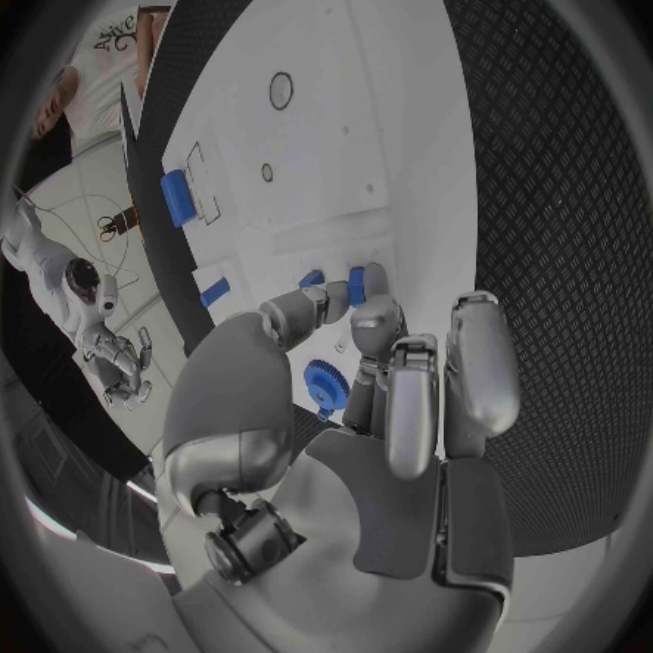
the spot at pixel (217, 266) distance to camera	0.23 m
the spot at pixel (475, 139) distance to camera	0.07 m
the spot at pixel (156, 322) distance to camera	1.10 m
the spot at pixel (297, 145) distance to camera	0.11 m
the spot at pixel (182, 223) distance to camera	0.21 m
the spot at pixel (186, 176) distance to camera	0.20 m
